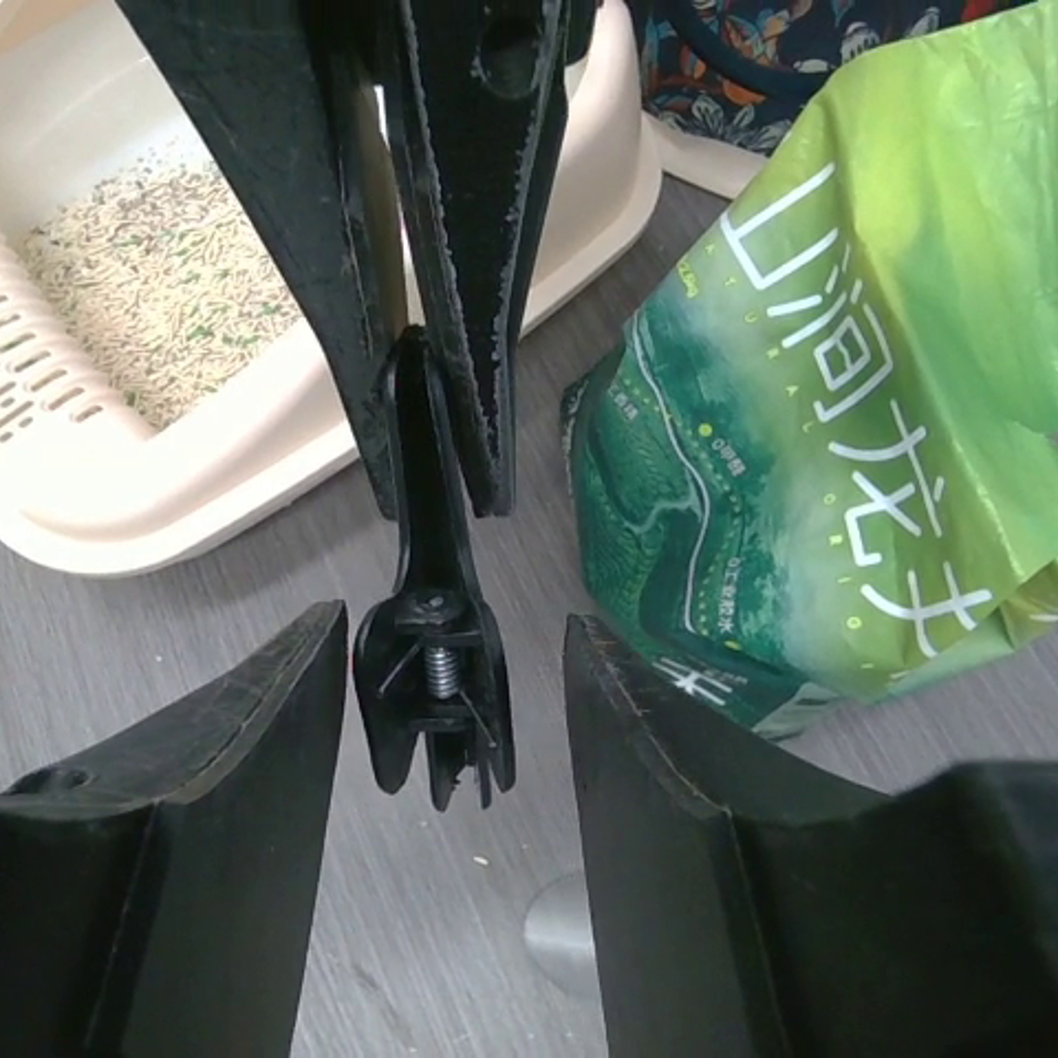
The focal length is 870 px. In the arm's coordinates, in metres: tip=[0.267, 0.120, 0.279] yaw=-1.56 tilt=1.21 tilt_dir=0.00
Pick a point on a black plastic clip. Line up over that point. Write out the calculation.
Black plastic clip: at (428, 660)
Going straight down, the gripper lands at: (452, 632)
Offset right in the picture ≈ -0.003 m
Offset up in the picture ≈ -0.006 m
Picture right, in the arm's axes = (cos(yaw), sin(yaw)) = (cos(-1.56), sin(-1.56)) = (0.011, -1.000)
Picture up, in the arm's axes = (-sin(yaw), cos(yaw)) = (1.000, 0.011)
Move = offset right × picture right + offset up × picture up = -0.003 × (0.011, -1.000) + (-0.006) × (1.000, 0.011) = (-0.006, 0.003) m
Target = tip + move = (0.267, 0.120) + (-0.006, 0.003) = (0.261, 0.123) m
Length of the move = √((-0.006)² + 0.003²) = 0.007 m
Already lined up (within 0.02 m)? 0.007 < 0.02, so yes
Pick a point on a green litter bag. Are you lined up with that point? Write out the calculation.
Green litter bag: at (834, 505)
Going straight down, the gripper lands at: (452, 632)
Offset right in the picture ≈ 0.125 m
Offset up in the picture ≈ 0.067 m
Picture right, in the arm's axes = (cos(yaw), sin(yaw)) = (cos(-1.56), sin(-1.56)) = (0.011, -1.000)
Picture up, in the arm's axes = (-sin(yaw), cos(yaw)) = (1.000, 0.011)
Move = offset right × picture right + offset up × picture up = 0.125 × (0.011, -1.000) + 0.067 × (1.000, 0.011) = (0.068, -0.124) m
Target = tip + move = (0.267, 0.120) + (0.068, -0.124) = (0.335, -0.004) m
Length of the move = √(0.068² + (-0.124)²) = 0.141 m
Lined up (within 0.02 m)? 0.141 ≥ 0.02, so no
